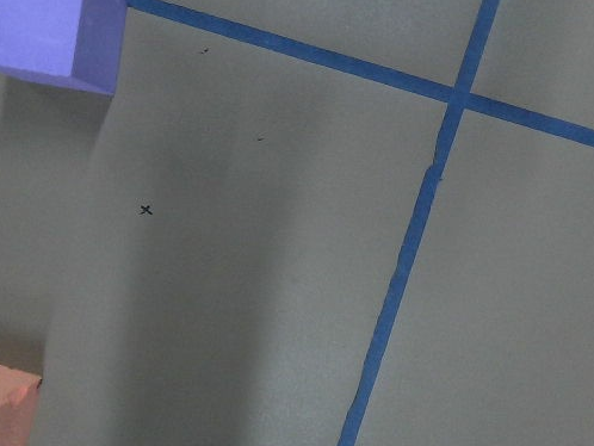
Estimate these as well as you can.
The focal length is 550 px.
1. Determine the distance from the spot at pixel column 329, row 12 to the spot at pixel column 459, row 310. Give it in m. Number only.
0.201
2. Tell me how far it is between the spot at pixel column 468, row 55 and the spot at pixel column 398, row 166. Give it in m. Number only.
0.079
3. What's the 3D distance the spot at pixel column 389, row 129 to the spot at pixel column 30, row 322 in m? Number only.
0.260
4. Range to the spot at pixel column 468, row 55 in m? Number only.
0.333
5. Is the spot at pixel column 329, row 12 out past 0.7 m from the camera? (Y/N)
N
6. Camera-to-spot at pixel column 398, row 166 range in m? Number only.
0.340
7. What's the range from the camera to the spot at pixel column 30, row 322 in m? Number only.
0.357
